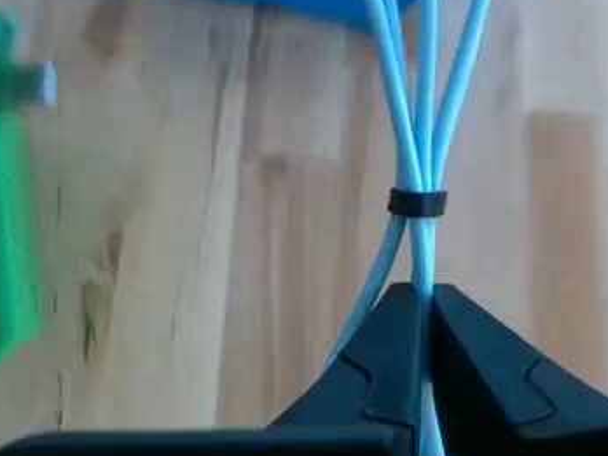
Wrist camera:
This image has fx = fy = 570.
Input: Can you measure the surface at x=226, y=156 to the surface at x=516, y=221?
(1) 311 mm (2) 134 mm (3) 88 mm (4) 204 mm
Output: (2)
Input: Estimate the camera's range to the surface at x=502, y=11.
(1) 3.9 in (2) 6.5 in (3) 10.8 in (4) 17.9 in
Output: (3)
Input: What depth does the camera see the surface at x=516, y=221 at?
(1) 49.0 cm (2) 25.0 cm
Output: (2)
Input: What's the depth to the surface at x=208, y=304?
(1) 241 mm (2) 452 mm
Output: (1)
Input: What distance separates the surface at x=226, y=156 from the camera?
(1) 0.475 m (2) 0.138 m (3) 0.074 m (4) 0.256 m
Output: (4)
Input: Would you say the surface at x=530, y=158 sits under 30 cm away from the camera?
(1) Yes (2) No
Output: (1)
